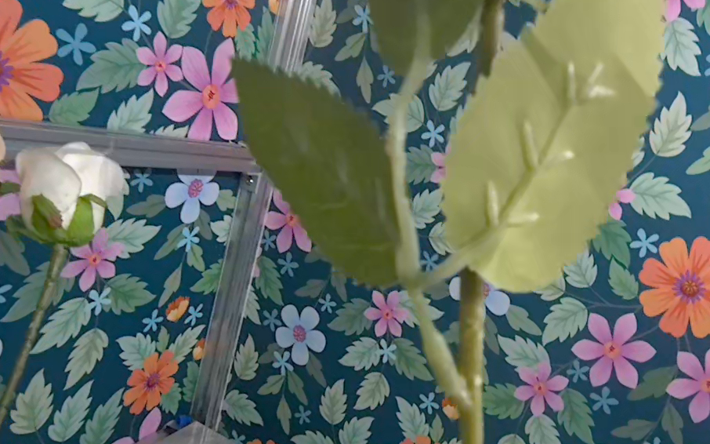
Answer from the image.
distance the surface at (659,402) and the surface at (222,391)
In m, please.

0.706 metres.

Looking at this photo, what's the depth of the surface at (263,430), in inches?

37.1 inches.

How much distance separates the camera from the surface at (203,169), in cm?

80.0 centimetres.

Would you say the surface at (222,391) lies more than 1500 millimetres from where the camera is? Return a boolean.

False

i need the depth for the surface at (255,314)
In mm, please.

932 millimetres.

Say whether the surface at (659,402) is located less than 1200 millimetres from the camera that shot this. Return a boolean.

True

